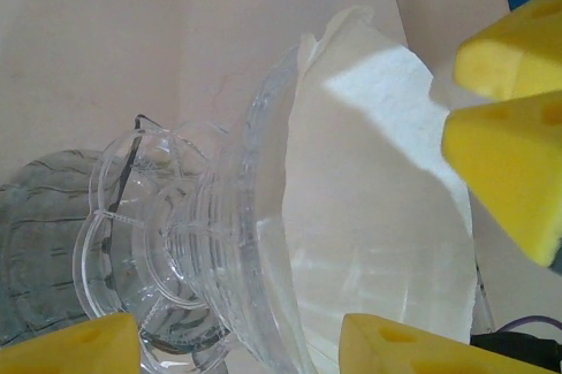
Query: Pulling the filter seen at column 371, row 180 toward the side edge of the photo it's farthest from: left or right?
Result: left
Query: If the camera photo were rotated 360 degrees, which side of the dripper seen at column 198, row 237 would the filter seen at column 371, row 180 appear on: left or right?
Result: right
